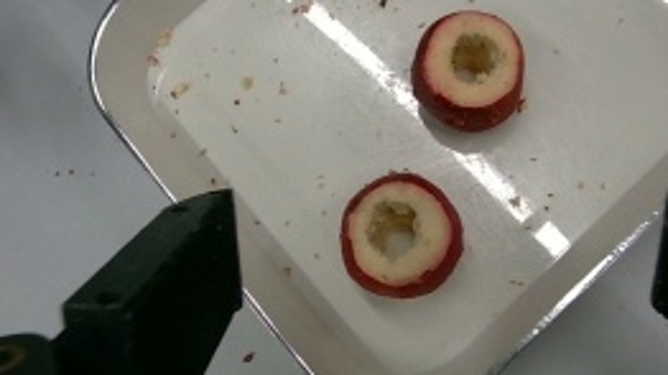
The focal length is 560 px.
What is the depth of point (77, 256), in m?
0.167
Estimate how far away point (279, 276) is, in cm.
15.3
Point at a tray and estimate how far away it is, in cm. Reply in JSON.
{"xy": [256, 36], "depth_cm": 17.4}
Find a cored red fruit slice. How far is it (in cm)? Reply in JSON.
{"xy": [404, 248], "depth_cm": 14.2}
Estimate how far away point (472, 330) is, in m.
0.142
